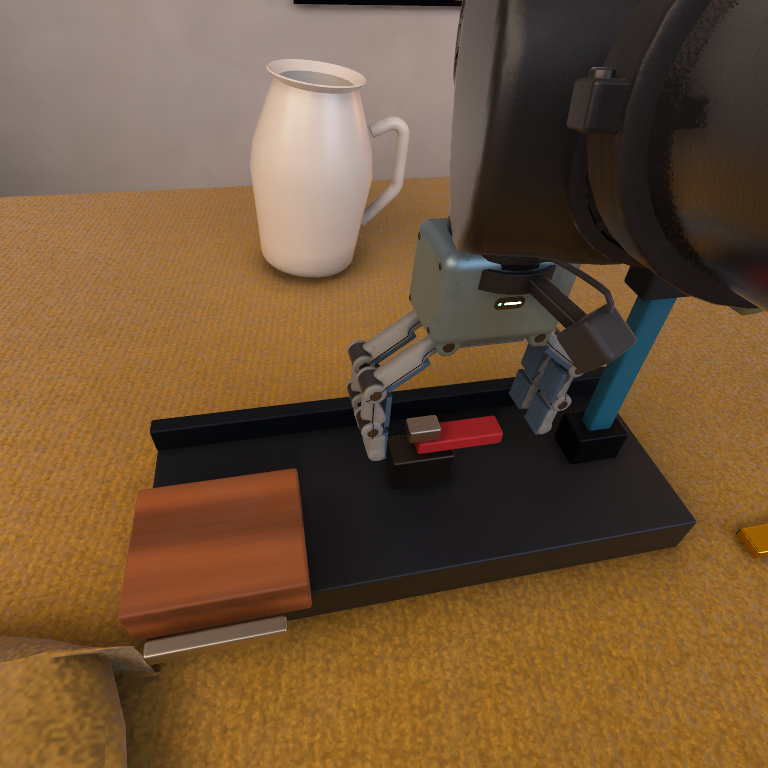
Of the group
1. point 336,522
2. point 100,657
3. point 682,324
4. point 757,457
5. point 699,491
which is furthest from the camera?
point 682,324

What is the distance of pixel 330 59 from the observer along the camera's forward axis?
2199 millimetres

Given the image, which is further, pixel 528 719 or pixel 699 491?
pixel 699 491

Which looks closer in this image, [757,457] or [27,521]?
[27,521]

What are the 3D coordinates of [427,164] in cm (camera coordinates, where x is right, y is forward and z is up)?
(22.0, 260.0, 111.2)

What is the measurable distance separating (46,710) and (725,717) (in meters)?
0.420

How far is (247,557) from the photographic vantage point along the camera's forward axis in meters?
0.324

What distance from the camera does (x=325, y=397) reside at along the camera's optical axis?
0.544 metres

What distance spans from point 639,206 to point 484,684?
35.4cm

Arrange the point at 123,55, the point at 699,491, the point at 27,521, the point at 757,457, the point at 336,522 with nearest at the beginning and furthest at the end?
the point at 336,522 → the point at 27,521 → the point at 699,491 → the point at 757,457 → the point at 123,55

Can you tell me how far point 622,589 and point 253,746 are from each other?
28.9 cm

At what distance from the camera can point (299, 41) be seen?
6.995 ft

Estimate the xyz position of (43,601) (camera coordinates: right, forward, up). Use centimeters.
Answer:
(-25.2, 38.0, -16.1)

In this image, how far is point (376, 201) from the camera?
2.326 feet

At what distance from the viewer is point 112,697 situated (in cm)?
30.6

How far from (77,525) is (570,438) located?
1.360 feet

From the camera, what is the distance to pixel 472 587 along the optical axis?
40.1 centimetres

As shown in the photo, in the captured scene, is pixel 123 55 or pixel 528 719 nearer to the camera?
pixel 528 719

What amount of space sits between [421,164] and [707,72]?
274.5 centimetres

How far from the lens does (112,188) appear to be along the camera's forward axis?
2.374 metres

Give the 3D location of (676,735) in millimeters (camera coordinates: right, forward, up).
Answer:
(190, 334, -229)

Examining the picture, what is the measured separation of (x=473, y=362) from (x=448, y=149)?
90.39 inches

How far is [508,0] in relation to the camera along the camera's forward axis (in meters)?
0.110
